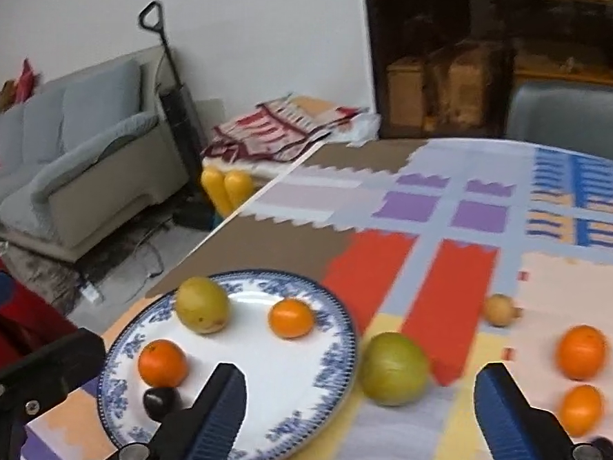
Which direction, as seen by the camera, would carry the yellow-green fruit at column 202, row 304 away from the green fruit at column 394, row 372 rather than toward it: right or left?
left
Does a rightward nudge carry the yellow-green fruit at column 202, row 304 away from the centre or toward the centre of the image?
toward the centre
